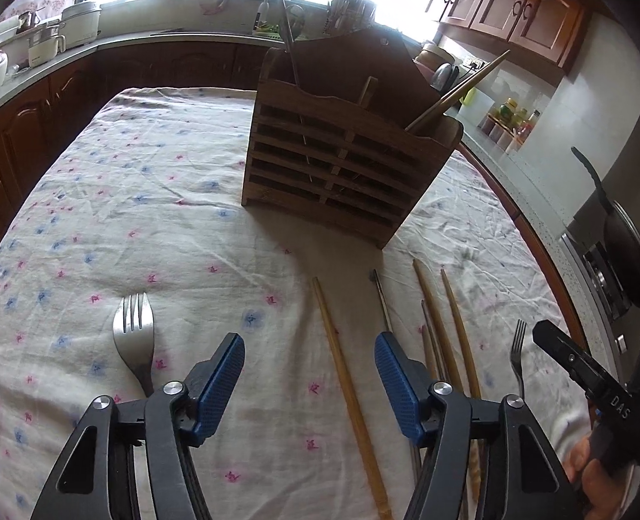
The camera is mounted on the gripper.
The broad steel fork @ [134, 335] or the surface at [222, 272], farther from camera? The surface at [222, 272].
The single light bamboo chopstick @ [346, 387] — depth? Approx. 16cm.
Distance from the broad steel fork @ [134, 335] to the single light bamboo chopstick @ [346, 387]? Approx. 13cm.
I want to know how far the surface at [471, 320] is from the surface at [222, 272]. Approx. 23cm.
